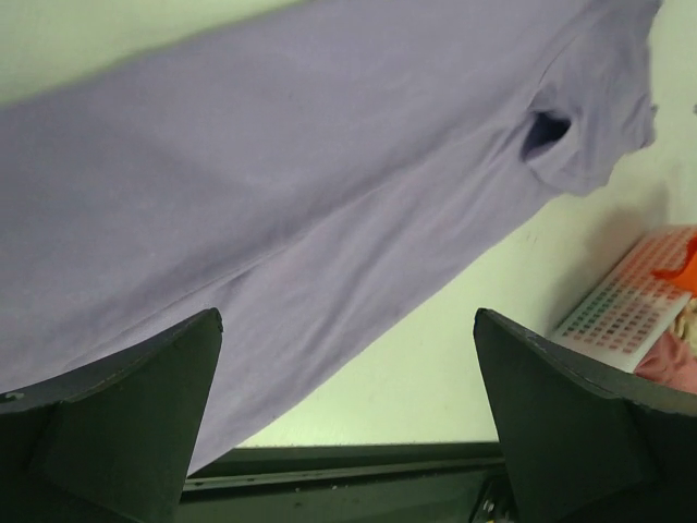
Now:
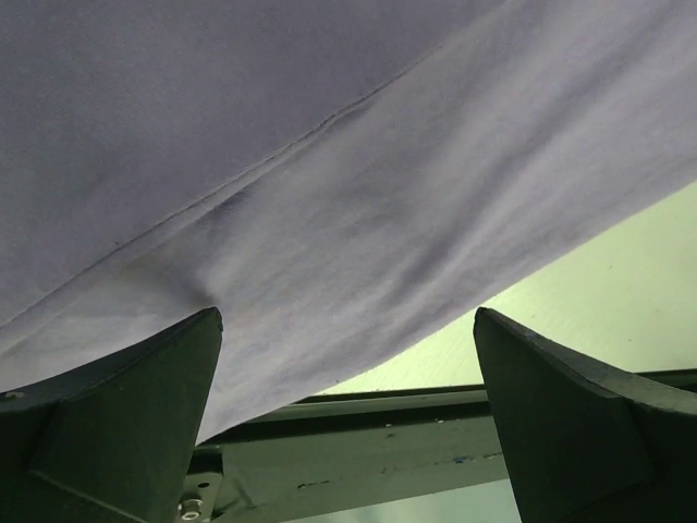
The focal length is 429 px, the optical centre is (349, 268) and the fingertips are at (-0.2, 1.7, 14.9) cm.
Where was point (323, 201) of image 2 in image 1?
[279, 283]
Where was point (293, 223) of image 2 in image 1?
[263, 295]
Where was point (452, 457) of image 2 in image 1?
out of view
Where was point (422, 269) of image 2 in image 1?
[324, 329]
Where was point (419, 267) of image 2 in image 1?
[323, 328]
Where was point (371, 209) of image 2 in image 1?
[300, 290]
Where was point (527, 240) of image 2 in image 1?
[375, 314]
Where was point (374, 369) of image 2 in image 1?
[297, 407]
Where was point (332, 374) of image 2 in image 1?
[271, 411]
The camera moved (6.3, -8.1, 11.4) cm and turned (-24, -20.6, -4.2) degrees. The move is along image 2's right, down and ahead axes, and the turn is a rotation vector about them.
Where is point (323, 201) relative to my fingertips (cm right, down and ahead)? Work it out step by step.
In image 1: (279, 283)
Lens distortion: small
Without the rotation = (279, 283) rotated by (24, 20.6, 4.2) degrees = (444, 92)
Disparity in x = 444 − 323 = 121 px
Pixels from centre = 444 − 349 = 95 px
Depth = (focal length × move right − pixels from centre × move ahead) ÷ disparity = (429 × 6.3 − 95 × 11.4) ÷ 121 = (2702.7 − 1083) ÷ 121 = 1619.7 ÷ 121 = 13.4 cm
Right of the camera = (x − centre x) × depth ÷ focal length = (323 − 349) × 13.4 ÷ 429 = -0.8 cm
Down from the camera = (y − centre y) × depth ÷ focal length = (201 − 268) × 13.4 ÷ 429 = -2.1 cm
Offset = (right, down, depth) − fingertips = (-0.8, -2.1, 13.4) − (-0.2, 1.7, 14.9) = (-0.6, -3.8, -1.5) cm
Would the fingertips close on that exact spot? no
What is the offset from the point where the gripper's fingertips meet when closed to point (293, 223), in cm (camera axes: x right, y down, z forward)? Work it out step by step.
In image 1: (263, 295)
Lens distortion: small
Without the rotation = (263, 295) rotated by (24, 20.6, 4.2) degrees = (426, 106)
Disparity in x = 426 − 293 = 133 px
Pixels from centre = 426 − 349 = 77 px
Depth = (focal length × move right − pixels from centre × move ahead) ÷ disparity = (429 × 6.3 − 77 × 11.4) ÷ 133 = (2702.7 − 877.8) ÷ 133 = 1824.9 ÷ 133 = 13.7 cm
Right of the camera = (x − centre x) × depth ÷ focal length = (293 − 349) × 13.7 ÷ 429 = -1.8 cm
Down from the camera = (y − centre y) × depth ÷ focal length = (223 − 268) × 13.7 ÷ 429 = -1.4 cm
Offset = (right, down, depth) − fingertips = (-1.8, -1.4, 13.7) − (-0.2, 1.7, 14.9) = (-1.6, -3.1, -1.2) cm
Would the fingertips close on that exact spot? no
